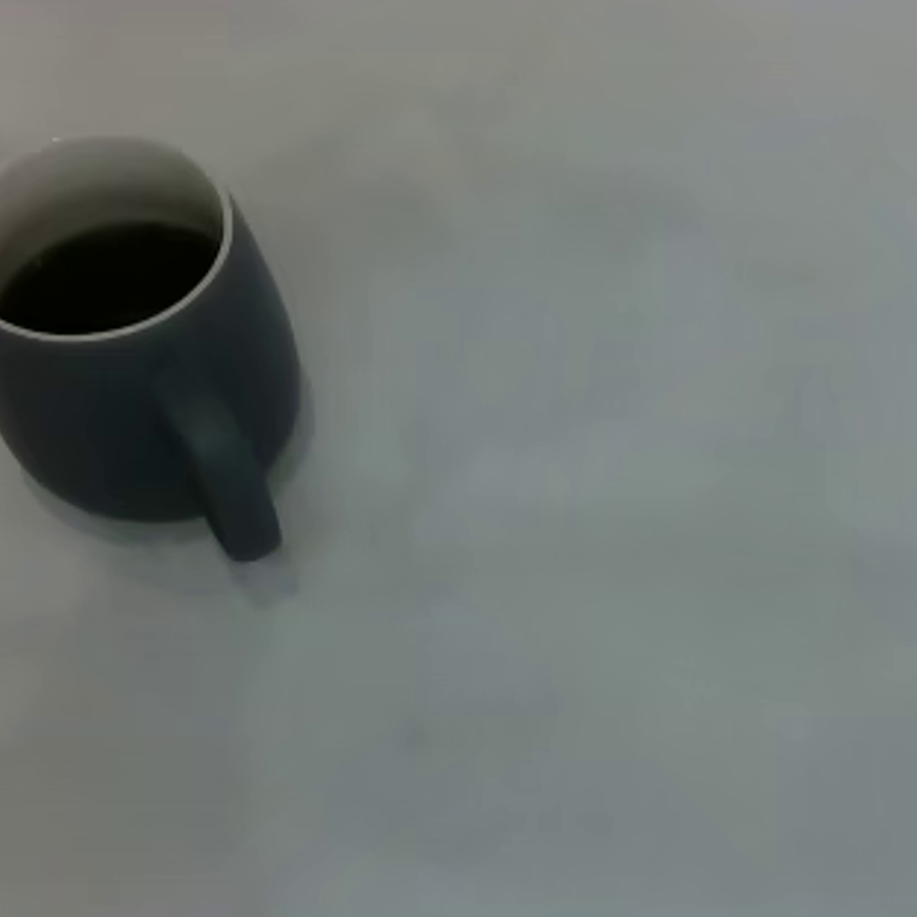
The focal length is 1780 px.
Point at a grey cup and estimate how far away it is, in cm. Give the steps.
Pixel: (121, 333)
Endpoints: (56, 145), (196, 519)
Apparent size = √((196 - 56)² + (519 - 145)²) = 399 px
True size ≈ 11.9 cm
Depth = focal length · true size / apparent size = 1780 · 11.9 / 399 = 53.1 cm
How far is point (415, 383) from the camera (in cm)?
59.7
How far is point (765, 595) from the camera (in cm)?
55.6
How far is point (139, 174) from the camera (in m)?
0.55
